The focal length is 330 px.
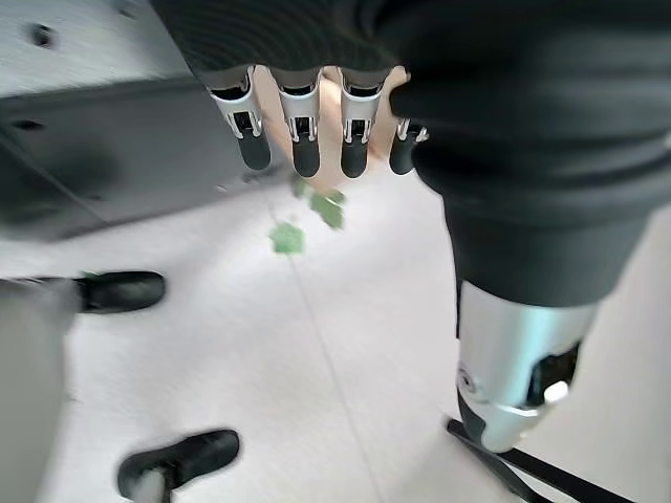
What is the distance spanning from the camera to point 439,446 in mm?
788

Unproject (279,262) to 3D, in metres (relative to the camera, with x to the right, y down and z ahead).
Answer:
(-0.142, -0.017, 0.730)

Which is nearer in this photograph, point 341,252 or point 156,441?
point 156,441

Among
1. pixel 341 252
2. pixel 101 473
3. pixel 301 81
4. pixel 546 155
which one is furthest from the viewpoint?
pixel 341 252

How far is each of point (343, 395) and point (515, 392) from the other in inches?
26.99

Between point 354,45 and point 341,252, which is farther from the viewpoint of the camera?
point 341,252

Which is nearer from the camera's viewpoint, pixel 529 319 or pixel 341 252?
pixel 529 319

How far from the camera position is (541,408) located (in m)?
0.088

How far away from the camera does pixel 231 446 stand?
615mm

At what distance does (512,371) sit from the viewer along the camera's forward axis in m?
0.083

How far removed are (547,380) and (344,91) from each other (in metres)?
0.130

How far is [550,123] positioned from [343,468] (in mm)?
776

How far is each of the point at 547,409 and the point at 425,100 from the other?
0.276 ft

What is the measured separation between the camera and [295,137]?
0.171 m

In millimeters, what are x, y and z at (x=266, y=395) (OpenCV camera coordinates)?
(-154, 253, 662)

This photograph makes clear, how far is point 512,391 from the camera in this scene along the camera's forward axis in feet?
0.284

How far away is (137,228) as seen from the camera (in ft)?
2.102

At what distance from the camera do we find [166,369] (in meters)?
0.604

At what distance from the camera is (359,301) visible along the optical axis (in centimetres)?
78.5

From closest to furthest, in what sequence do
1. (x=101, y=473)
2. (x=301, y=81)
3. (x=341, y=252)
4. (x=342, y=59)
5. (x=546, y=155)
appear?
1. (x=546, y=155)
2. (x=342, y=59)
3. (x=301, y=81)
4. (x=101, y=473)
5. (x=341, y=252)

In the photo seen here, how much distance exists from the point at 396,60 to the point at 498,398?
87 mm

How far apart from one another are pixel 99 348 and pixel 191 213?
299mm

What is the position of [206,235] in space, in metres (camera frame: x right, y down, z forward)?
(-0.285, -0.073, 0.683)
